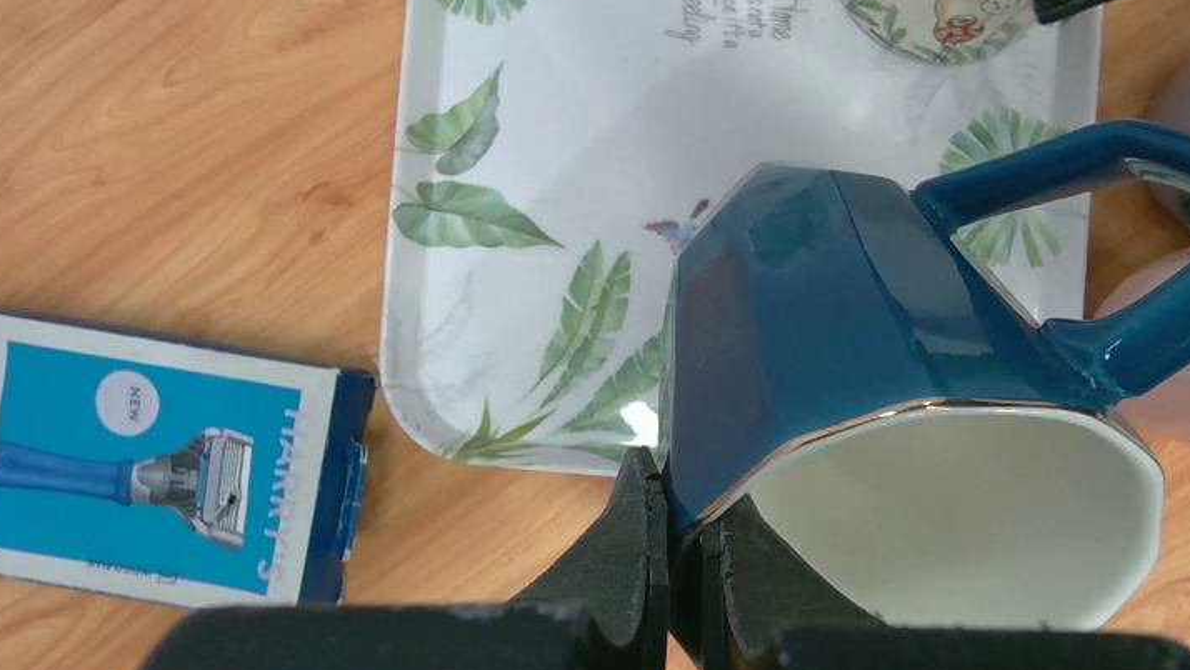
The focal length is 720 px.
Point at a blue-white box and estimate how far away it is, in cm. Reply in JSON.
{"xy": [174, 455], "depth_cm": 31.0}
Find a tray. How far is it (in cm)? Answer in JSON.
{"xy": [600, 99], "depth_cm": 33.1}
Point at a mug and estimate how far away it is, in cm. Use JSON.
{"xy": [830, 257], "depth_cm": 13.1}
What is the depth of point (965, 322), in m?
0.112
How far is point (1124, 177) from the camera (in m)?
0.124
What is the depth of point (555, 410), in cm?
33.1
